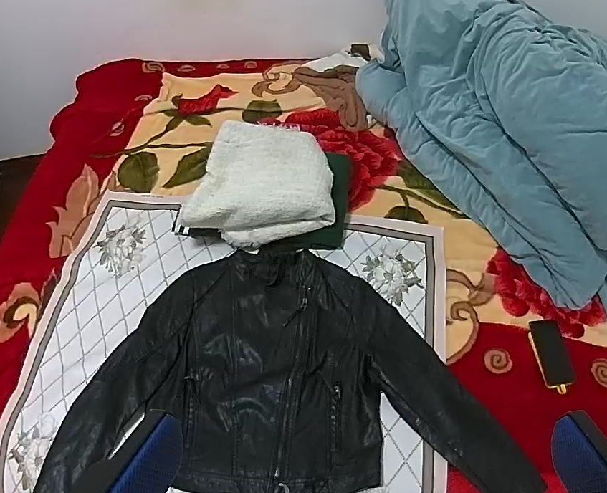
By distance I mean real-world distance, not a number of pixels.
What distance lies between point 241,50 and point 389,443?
1.323 m

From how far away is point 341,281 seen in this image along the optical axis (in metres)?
0.678

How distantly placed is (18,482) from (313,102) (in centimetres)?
117.5

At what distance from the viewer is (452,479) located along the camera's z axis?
0.494 m

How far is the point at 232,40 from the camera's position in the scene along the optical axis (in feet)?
4.563

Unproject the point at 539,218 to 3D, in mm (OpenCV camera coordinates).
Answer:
(506, -67, 876)

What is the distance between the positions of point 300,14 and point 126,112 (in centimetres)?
61.8

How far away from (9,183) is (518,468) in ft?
6.843

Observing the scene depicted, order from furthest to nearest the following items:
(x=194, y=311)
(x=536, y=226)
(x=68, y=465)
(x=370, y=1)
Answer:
(x=370, y=1)
(x=536, y=226)
(x=194, y=311)
(x=68, y=465)

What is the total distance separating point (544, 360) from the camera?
677 millimetres

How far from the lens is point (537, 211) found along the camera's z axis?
2.890ft

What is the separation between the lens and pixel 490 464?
492 millimetres

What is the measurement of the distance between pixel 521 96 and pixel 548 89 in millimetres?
66

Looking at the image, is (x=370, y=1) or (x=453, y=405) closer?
(x=453, y=405)

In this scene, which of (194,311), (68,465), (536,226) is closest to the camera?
(68,465)

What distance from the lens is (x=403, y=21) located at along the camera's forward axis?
3.659ft

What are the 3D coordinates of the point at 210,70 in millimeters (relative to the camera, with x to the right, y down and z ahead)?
(-323, -587, 1408)

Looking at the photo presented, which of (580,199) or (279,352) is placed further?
(580,199)

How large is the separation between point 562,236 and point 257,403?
721 mm

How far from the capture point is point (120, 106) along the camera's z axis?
1274mm

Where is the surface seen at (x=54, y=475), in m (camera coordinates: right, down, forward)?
(-0.308, 0.261, 0.426)

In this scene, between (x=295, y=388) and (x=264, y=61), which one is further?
(x=264, y=61)

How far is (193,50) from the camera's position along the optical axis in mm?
1416
